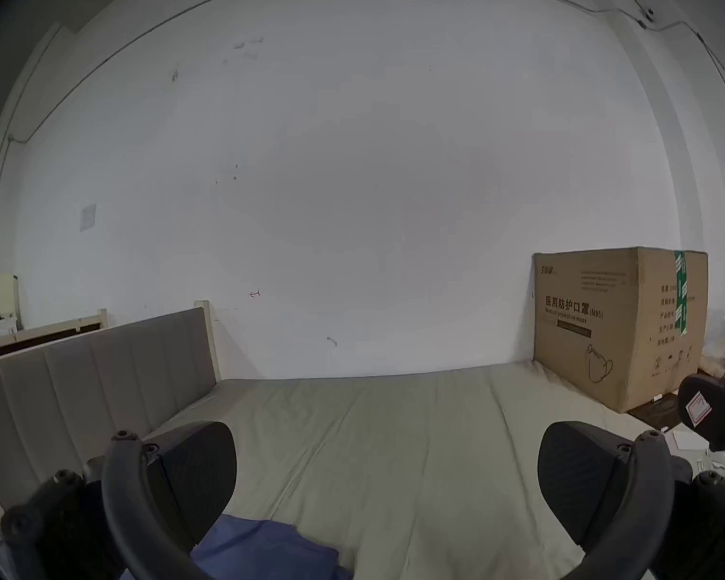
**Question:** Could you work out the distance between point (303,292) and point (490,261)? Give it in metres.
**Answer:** 0.810 metres.

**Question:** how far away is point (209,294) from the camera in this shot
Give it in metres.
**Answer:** 1.168 metres.

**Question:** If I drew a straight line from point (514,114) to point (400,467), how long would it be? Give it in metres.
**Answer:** 1.492 metres.

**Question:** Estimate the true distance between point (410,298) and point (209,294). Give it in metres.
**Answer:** 0.929 metres.

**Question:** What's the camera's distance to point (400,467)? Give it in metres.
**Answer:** 0.526 metres.

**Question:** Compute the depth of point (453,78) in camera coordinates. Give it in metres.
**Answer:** 1.012 metres.

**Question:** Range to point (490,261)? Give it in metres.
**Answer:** 1.081 metres.

